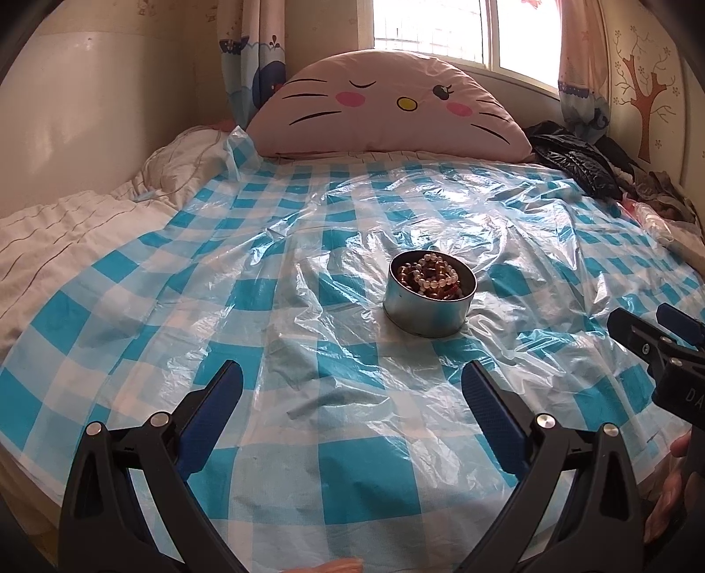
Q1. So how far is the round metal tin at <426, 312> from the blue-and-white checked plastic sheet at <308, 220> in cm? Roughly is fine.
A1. roughly 30 centimeters

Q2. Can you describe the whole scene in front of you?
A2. I see a bed covered with a shiny blue-and-white checked plastic sheet, with a round metal tin holding beads standing on it. A big pink pillow with a winking cat face is at the far end, below a bright window with curtains. Dark clothes or bags are heaped on the right, and black gripper jaws show in the foreground.

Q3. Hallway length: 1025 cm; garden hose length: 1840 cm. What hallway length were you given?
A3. 1025 cm

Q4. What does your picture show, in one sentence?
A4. It shows a gripper's view of a bed with a checked plastic cover, a metal tin of beads and a large pink cat-face pillow beneath a window.

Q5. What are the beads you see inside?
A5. a round metal tin

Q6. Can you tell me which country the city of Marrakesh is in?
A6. Morocco

